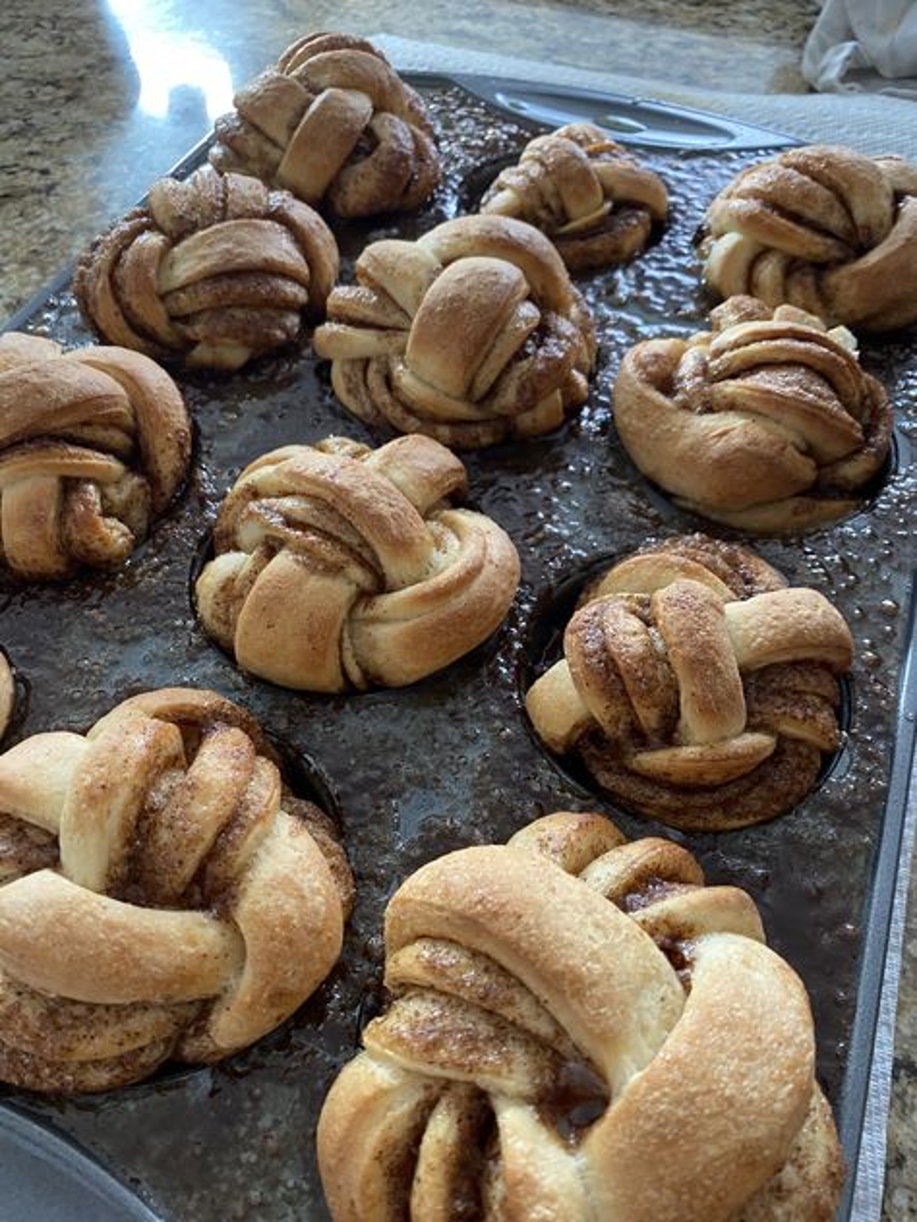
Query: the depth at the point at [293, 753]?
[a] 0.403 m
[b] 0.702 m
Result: [a] 0.403 m
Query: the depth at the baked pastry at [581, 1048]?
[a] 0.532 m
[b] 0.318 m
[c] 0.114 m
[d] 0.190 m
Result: [b] 0.318 m
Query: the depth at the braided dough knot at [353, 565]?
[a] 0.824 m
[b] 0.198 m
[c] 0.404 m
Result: [c] 0.404 m
